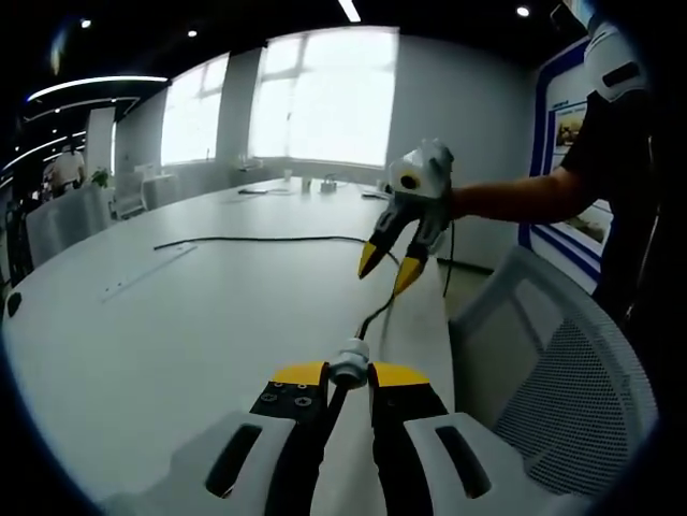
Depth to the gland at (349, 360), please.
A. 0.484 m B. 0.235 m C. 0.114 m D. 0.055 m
C
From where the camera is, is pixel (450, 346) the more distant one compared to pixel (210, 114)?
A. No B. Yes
A
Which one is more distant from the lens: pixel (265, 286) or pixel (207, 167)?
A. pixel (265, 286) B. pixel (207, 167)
B
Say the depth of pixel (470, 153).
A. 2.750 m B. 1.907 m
B
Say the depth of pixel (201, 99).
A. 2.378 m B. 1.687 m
A
